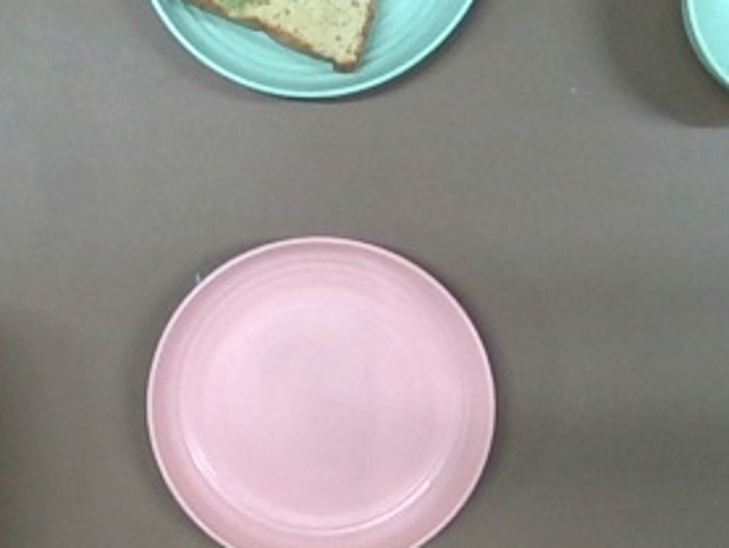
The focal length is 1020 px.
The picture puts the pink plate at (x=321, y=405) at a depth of 0.60 m.
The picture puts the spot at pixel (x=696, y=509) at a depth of 0.62 m.
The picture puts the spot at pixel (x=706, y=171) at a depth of 0.60 m.
